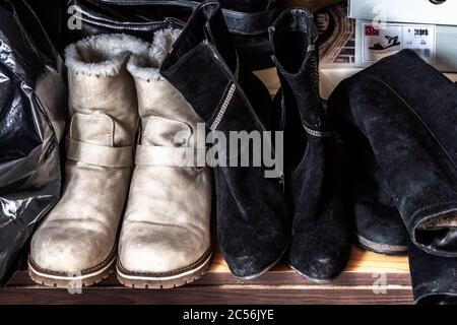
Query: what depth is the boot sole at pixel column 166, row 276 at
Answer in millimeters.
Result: Approximately 980 millimeters.
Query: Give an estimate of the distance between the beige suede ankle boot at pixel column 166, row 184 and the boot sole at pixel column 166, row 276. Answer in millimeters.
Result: Approximately 117 millimeters.
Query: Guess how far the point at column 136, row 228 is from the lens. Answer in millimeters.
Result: Approximately 1018 millimeters.
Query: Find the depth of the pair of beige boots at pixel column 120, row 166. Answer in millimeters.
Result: Approximately 1068 millimeters.
